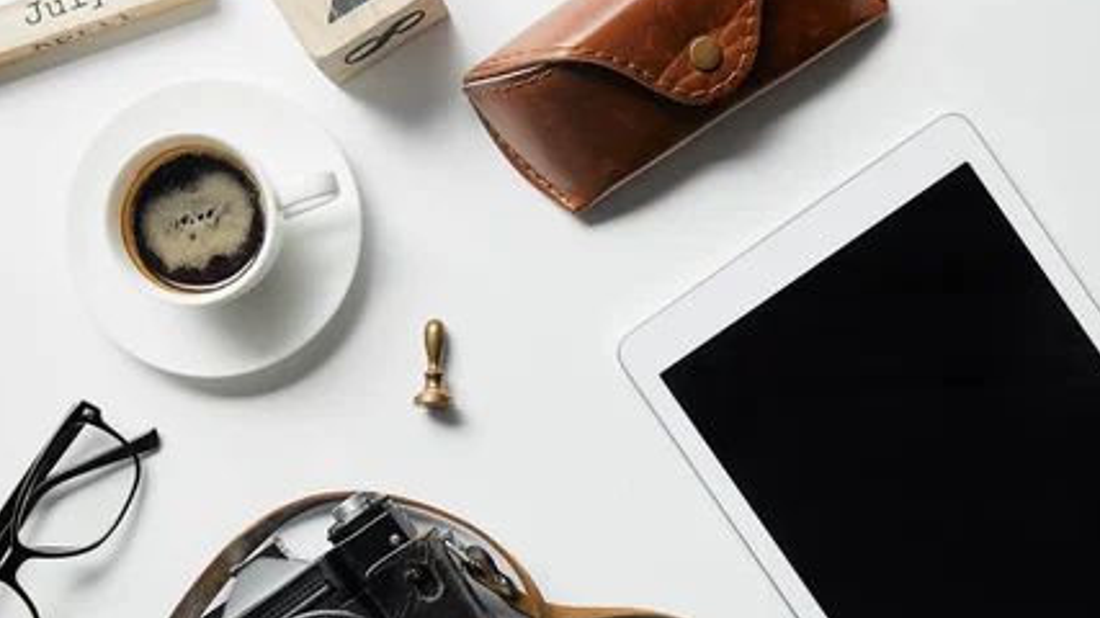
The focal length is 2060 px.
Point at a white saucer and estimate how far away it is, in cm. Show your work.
Location: (266, 302)
Opposite edges: (197, 377), (246, 86)
Span in pixels = √((246 - 197)² + (377 - 86)²) = 295 px
Real span ≈ 11.3 cm
Depth = focal length × real span / span in pixels = 2060 × 11.3 / 295 = 78.9 cm
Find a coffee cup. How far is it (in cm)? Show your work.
Location: (204, 217)
Opposite edges: (106, 227), (336, 196)
Span in pixels = √((336 - 106)² + (227 - 196)²) = 232 px
Real span ≈ 8.6 cm
Depth = focal length × real span / span in pixels = 2060 × 8.6 / 232 = 76.4 cm
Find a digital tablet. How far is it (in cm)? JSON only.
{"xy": [957, 472], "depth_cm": 78.9}
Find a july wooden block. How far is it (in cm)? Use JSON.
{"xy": [73, 11], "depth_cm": 79.1}
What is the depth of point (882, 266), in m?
0.78
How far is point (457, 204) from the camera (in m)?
0.80
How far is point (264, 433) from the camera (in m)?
0.81
